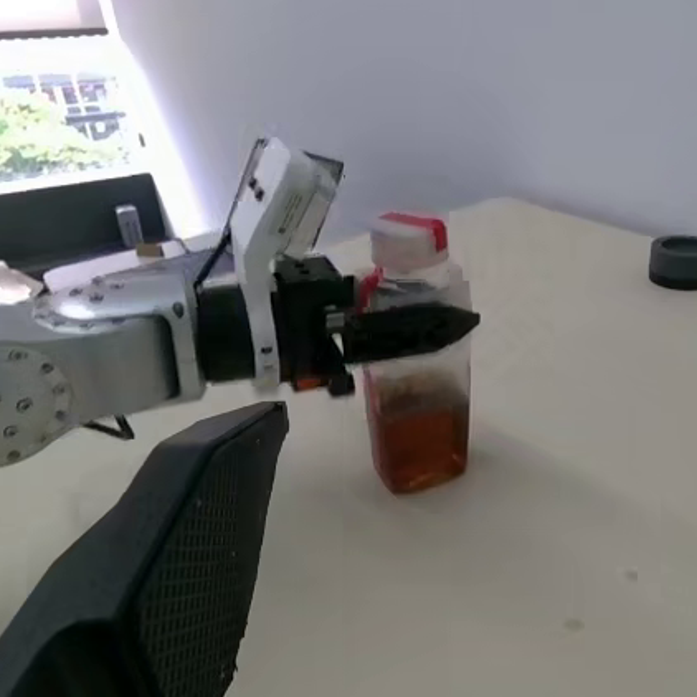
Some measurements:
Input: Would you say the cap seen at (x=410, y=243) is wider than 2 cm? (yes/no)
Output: Yes
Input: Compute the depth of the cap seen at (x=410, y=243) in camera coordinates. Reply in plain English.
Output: 30.7 cm.
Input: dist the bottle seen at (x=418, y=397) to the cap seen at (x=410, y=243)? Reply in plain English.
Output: They're about 8.4 cm apart.
